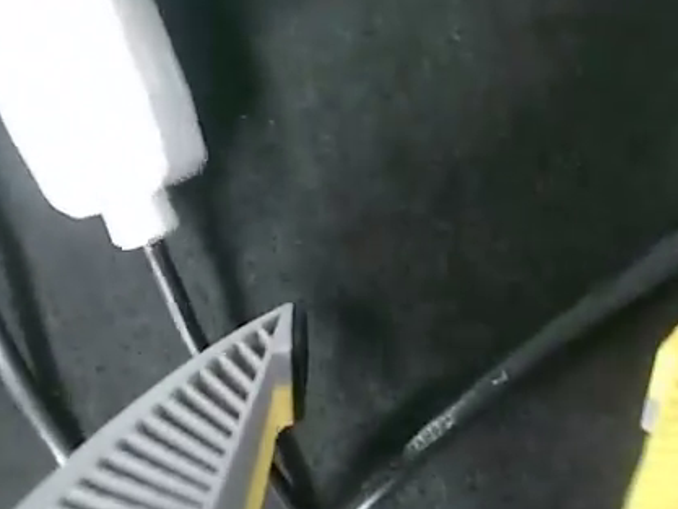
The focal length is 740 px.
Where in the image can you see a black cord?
[519, 373]

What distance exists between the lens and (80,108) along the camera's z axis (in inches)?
4.22

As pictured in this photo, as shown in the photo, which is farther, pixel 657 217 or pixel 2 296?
pixel 2 296

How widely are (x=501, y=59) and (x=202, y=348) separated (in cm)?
7.3

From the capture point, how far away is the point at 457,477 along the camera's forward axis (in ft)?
0.442

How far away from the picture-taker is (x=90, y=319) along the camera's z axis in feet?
0.467

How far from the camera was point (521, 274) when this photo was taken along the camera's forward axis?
4.94 inches

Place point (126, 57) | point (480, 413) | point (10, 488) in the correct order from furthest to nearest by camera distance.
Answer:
point (10, 488) → point (480, 413) → point (126, 57)

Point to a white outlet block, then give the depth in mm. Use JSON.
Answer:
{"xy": [80, 44], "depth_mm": 105}

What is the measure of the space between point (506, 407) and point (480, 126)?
0.049 meters

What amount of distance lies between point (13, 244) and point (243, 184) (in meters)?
0.047

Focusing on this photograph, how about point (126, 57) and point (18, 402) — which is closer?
point (126, 57)

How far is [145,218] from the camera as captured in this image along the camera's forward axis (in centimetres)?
11.6

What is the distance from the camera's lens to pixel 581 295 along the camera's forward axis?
4.90 inches

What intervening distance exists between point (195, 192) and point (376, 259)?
0.035m

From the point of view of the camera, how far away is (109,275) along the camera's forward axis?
0.140 m

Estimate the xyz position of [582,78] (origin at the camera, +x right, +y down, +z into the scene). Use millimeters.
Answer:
(39, -28, 118)

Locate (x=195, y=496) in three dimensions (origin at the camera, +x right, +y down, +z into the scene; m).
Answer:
(-0.017, 0.028, 0.088)

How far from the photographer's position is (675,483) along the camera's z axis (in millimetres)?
93
